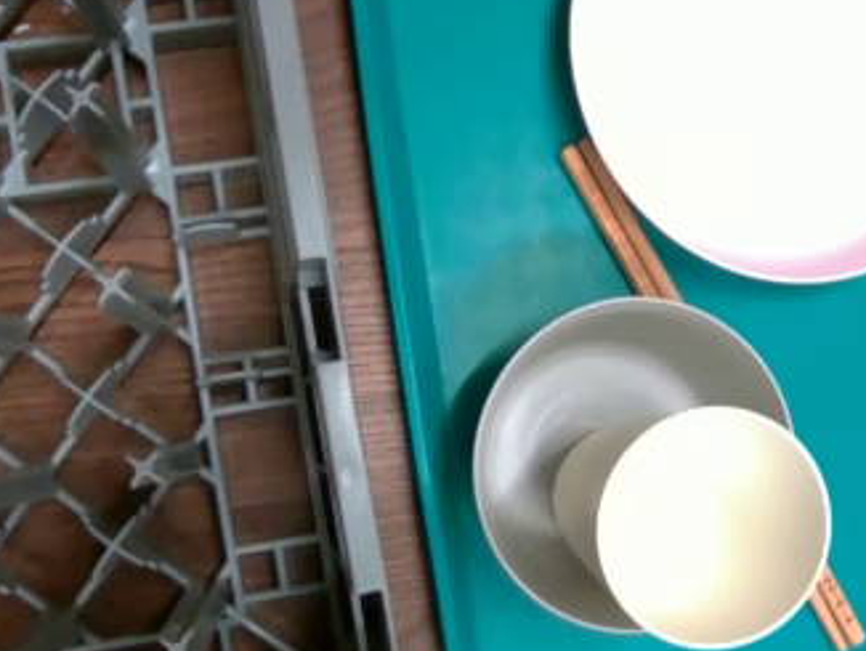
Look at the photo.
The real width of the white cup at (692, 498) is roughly 80 millimeters.
